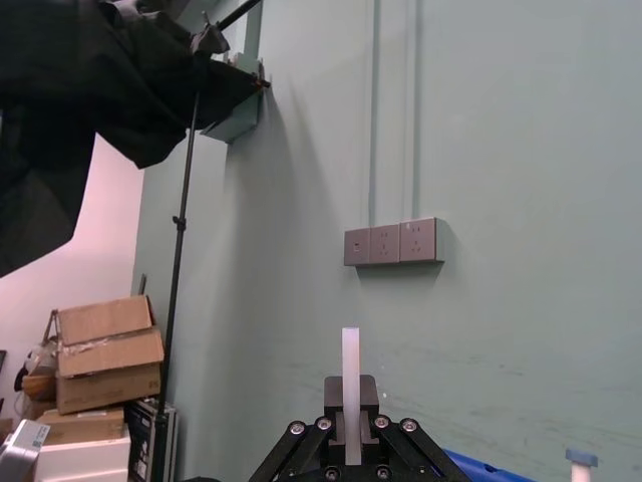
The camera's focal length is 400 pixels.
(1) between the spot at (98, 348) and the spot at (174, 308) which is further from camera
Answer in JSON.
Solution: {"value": "spot at (98, 348)"}
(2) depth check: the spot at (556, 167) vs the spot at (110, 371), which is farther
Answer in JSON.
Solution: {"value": "spot at (110, 371)"}
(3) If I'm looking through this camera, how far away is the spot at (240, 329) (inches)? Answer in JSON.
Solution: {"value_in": 54.6}
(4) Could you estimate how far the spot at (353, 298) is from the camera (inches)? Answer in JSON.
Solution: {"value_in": 38.8}
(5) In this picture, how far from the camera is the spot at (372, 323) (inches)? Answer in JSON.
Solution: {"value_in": 36.6}
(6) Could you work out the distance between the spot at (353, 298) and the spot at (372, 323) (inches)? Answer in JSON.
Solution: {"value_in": 3.4}
